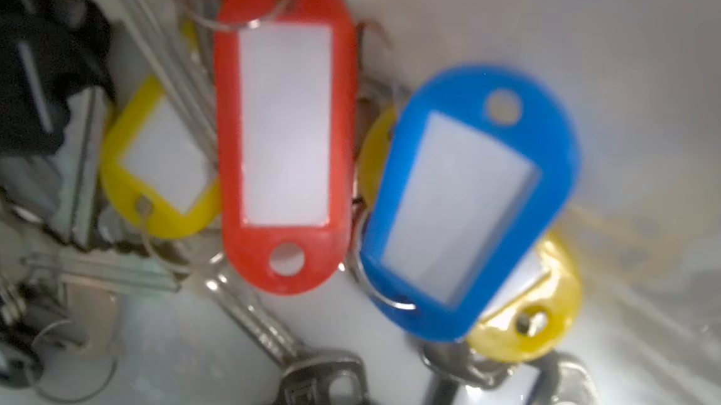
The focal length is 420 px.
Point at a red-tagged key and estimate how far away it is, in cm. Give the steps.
Position in the image: (283, 65)
Edge pixels: (219, 132), (354, 127)
Span in the image = √((354 − 219)² + (132 − 127)²) = 135 px
Real span ≈ 2.1 cm
Depth = focal length × real span / span in the image = 420 × 2.1 / 135 = 6.5 cm
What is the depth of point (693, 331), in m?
0.086
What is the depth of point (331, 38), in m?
0.061
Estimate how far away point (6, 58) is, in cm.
6.8
